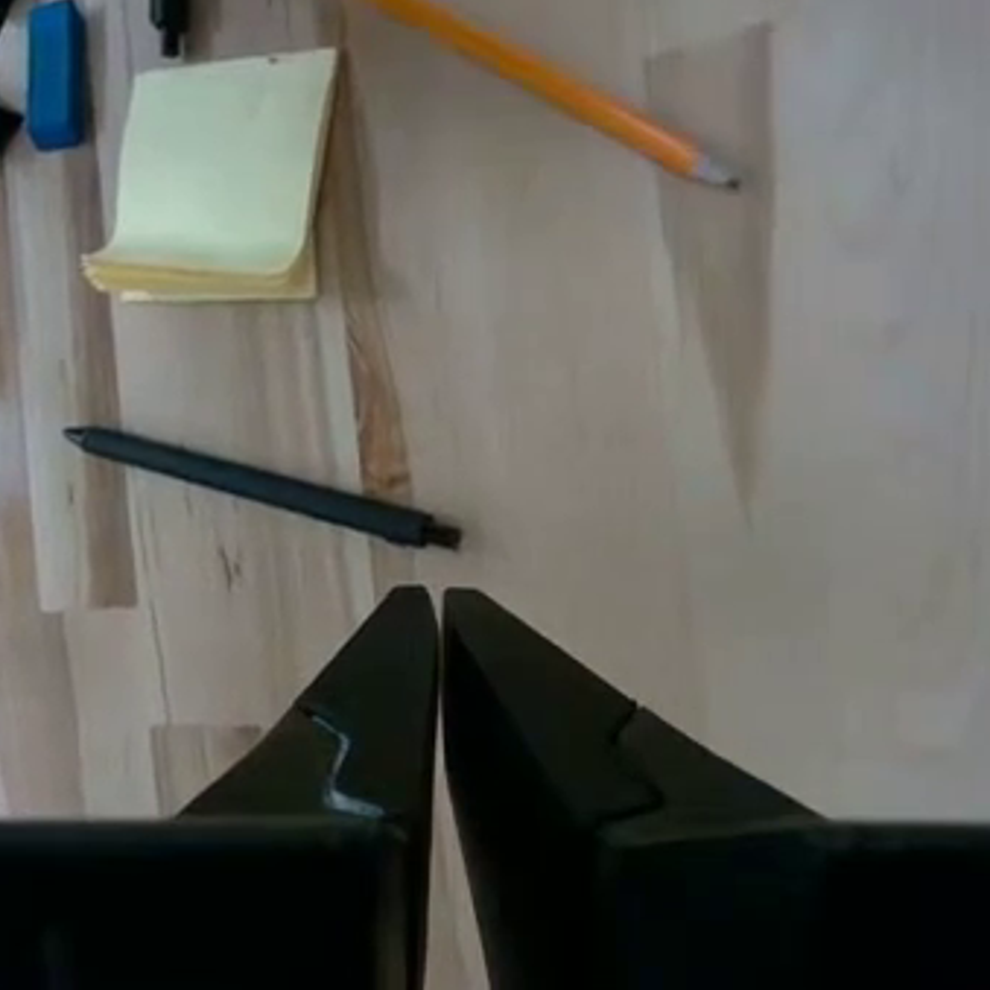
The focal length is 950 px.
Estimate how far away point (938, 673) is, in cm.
21.4
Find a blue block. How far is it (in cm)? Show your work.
Position in the image: (56, 30)
Endpoints: (56, 1), (56, 150)
Apparent span = 150 - 1 = 149 px
Physical span ≈ 5.2 cm
Distance from the camera = focal length · physical span / apparent span = 950 · 5.2 / 149 = 33.2 cm
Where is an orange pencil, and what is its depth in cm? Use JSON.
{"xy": [407, 7], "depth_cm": 27.4}
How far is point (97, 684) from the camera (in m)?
0.324
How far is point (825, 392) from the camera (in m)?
0.225
